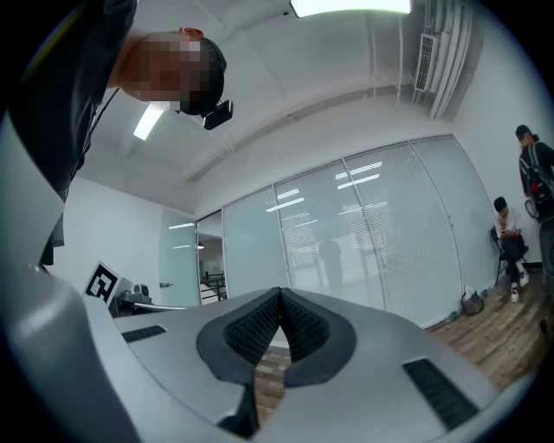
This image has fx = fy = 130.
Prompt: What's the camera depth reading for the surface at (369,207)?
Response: 1.18m

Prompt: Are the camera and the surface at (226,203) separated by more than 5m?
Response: nope

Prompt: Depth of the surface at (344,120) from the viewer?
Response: 1.44m

